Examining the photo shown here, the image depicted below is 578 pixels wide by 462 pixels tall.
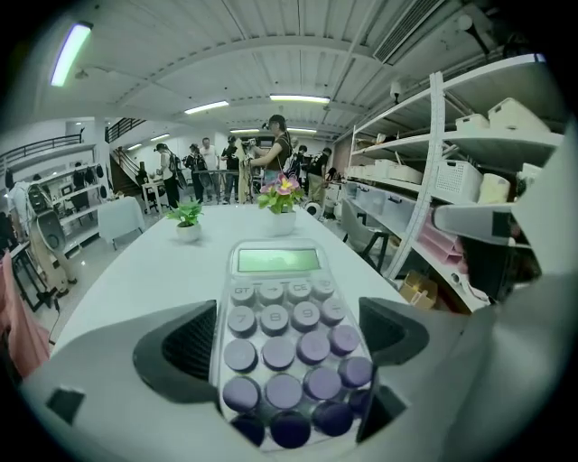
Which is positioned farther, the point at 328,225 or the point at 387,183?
the point at 328,225

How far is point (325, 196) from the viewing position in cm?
370.9

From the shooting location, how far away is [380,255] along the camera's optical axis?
39.61 inches

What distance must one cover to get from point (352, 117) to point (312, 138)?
2.127m

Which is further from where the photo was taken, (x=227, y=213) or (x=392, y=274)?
(x=392, y=274)

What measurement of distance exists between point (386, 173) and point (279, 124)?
4.436ft

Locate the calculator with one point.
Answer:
[279, 324]

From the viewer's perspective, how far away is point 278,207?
31.7 centimetres

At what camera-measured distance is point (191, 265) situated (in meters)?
0.242

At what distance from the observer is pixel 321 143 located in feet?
17.120

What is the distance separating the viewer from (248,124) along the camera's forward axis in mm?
4615

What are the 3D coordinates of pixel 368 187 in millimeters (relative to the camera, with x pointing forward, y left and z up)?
(1463, -970, 549)

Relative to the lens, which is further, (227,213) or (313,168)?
(313,168)

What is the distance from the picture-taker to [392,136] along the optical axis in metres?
1.165

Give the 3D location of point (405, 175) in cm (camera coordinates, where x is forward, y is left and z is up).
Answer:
(103.4, -116.2, 56.2)

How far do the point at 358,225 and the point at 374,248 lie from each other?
30.2 cm

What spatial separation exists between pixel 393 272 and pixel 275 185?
136.3cm

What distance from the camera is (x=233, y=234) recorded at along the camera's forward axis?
37.5 cm
